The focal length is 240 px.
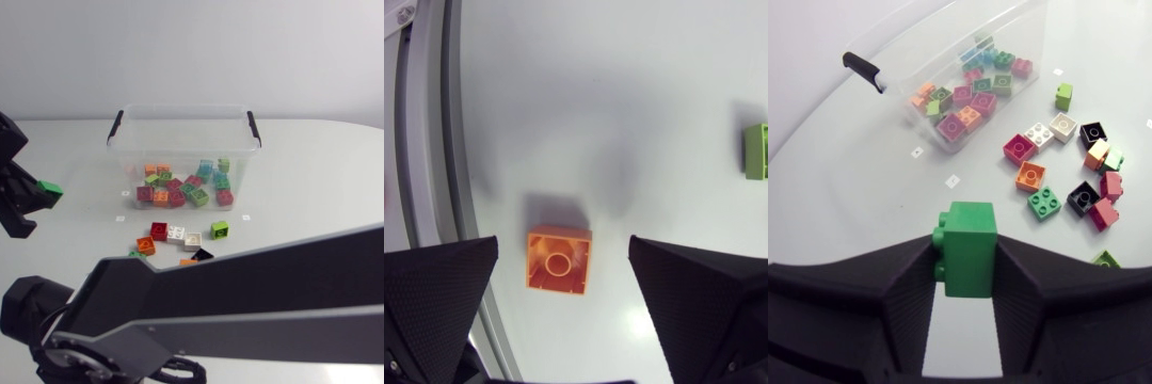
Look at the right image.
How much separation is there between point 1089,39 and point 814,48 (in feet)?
2.15

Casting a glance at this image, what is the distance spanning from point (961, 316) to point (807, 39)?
0.65 m

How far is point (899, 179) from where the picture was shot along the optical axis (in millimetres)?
372

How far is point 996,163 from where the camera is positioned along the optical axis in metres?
0.34

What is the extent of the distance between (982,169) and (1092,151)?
15.5 cm

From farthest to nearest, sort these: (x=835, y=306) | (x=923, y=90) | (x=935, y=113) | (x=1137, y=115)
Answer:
(x=1137, y=115), (x=935, y=113), (x=923, y=90), (x=835, y=306)

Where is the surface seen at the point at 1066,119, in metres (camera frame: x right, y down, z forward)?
(0.155, -0.105, 0.317)

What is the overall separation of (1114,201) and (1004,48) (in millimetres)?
247

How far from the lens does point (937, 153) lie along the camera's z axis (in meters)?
0.37

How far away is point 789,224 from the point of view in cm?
40.3

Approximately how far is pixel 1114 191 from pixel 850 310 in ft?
0.97

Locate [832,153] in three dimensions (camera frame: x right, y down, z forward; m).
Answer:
(-0.261, -0.073, 0.442)

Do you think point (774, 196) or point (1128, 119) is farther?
point (774, 196)

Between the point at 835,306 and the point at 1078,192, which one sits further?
the point at 1078,192

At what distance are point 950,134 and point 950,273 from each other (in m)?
0.25

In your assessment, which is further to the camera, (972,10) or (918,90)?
(972,10)

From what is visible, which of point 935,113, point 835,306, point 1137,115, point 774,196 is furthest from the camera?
point 774,196

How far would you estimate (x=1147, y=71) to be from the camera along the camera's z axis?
0.33m

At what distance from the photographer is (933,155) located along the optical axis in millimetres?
374

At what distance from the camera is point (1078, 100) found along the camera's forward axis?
34.8 cm

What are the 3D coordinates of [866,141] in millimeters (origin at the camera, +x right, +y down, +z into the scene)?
(-177, -94, 427)

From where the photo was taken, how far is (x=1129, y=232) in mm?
254

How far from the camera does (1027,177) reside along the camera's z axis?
29.7 centimetres
